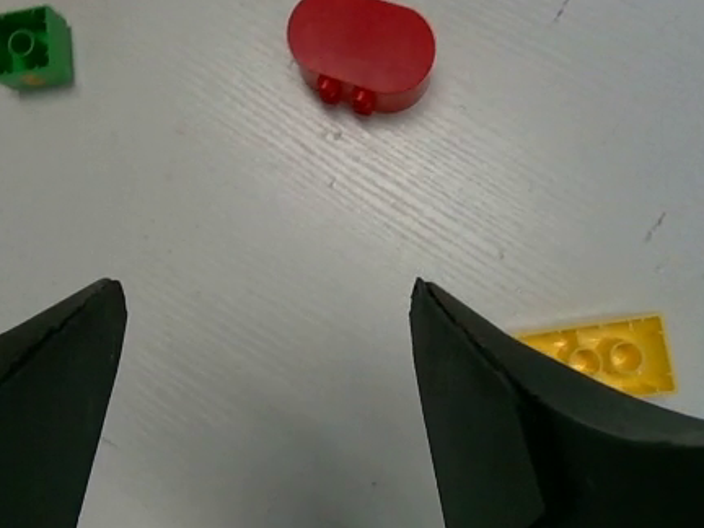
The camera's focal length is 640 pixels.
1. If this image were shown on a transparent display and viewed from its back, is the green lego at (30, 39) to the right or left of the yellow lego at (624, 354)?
Right.
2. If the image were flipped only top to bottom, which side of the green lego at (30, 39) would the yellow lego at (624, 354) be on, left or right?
Right.
